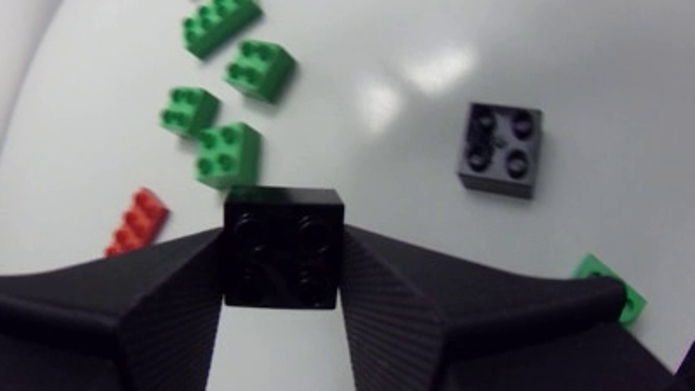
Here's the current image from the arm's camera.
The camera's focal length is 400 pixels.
Q: How far does the surface at (346, 58) lie from the point of view of this shot?
A: Around 0.214m.
Q: Which is more close to camera, the surface at (343, 21) or the black duplo brick near (284, 245)?
A: the black duplo brick near (284, 245)
Q: For my depth test, please say which of the surface at (32, 221) and the surface at (256, 223) is the farther object.
A: The surface at (32, 221) is more distant.
